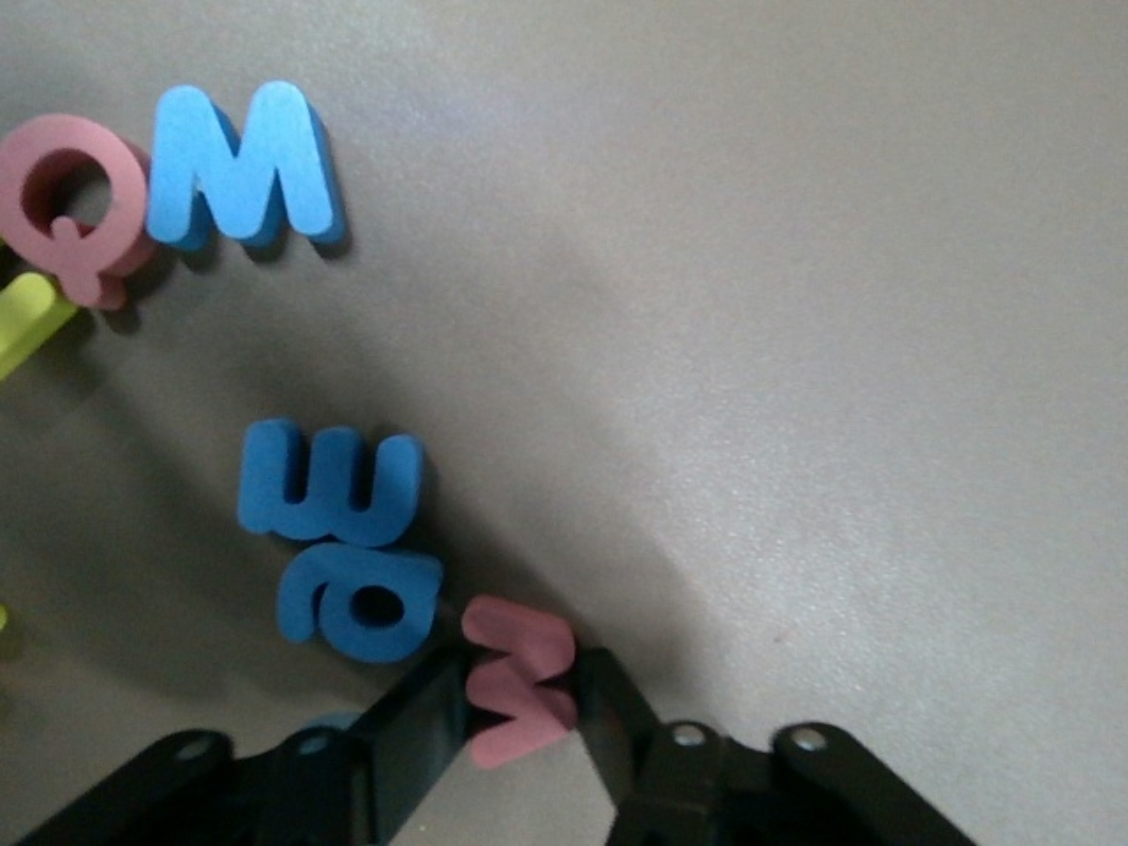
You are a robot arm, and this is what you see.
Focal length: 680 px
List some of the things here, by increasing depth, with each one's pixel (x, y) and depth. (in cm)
- blue foam letter: [201, 173]; 14.0 cm
- yellow foam letter: [32, 309]; 14.0 cm
- blue foam letter: [275, 496]; 14.3 cm
- blue foam letter: [319, 586]; 14.4 cm

